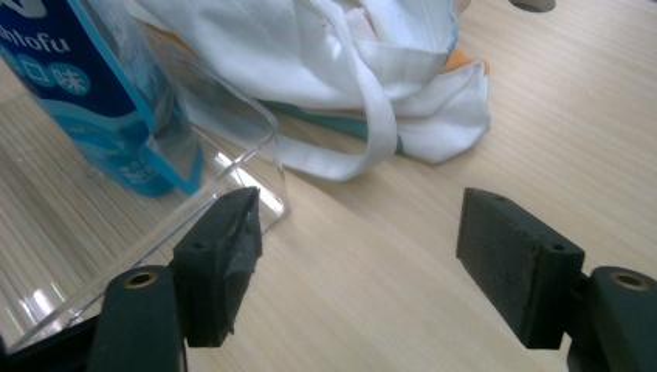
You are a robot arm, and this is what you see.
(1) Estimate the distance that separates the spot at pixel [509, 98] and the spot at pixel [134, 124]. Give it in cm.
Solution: 27.4 cm
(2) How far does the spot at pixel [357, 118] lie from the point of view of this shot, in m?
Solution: 0.247 m
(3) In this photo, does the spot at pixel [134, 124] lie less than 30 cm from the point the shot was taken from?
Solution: yes
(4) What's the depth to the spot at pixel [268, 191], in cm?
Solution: 22.5 cm
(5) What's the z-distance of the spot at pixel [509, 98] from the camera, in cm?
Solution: 27.8 cm
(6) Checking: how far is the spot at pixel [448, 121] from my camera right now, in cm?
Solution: 24.2 cm
